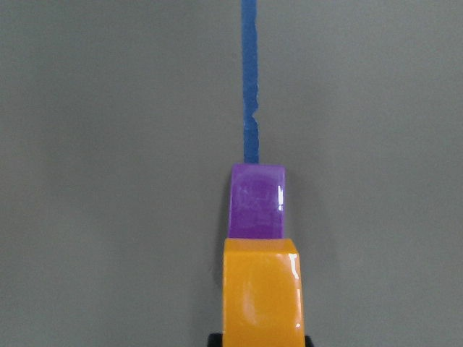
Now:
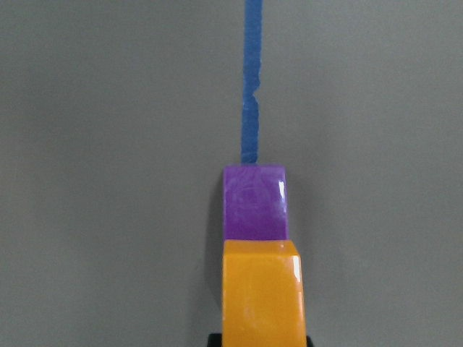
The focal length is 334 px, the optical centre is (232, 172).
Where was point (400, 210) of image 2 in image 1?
[388, 210]
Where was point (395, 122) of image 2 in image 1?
[380, 132]
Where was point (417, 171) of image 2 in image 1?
[402, 175]
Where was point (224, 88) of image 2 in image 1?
[227, 111]
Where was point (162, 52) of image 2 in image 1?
[172, 82]
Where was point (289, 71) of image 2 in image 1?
[283, 93]
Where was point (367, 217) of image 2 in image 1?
[359, 217]
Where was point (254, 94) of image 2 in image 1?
[253, 115]
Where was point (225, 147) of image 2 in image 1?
[231, 162]
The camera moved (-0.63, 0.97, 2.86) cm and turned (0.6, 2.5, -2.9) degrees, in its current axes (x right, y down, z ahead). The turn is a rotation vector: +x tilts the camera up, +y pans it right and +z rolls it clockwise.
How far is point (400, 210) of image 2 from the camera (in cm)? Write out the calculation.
In image 1: (388, 210)
Lens distortion: small
With the camera's turn undone = (388, 210) rotated by (-0.6, -2.5, 2.9) degrees = (369, 220)
Shift in x = 369 − 400 = -31 px
Pixels from centre = 369 − 232 = 137 px
Depth = (focal length × move right − pixels from centre × move ahead) ÷ shift = (334 × (-0.63) − 137 × 2.86) ÷ (-31) = (-210.42 − 391.82) ÷ (-31) = -602.24 ÷ (-31) = 19.4 cm
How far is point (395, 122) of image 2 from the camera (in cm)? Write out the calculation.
In image 1: (380, 132)
Lens distortion: small
With the camera's turn undone = (380, 132) rotated by (-0.6, -2.5, 2.9) degrees = (364, 143)
Shift in x = 364 − 395 = -31 px
Pixels from centre = 364 − 232 = 132 px
Depth = (focal length × move right − pixels from centre × move ahead) ÷ shift = (334 × (-0.63) − 132 × 2.86) ÷ (-31) = (-210.42 − 377.52) ÷ (-31) = -587.94 ÷ (-31) = 19.0 cm
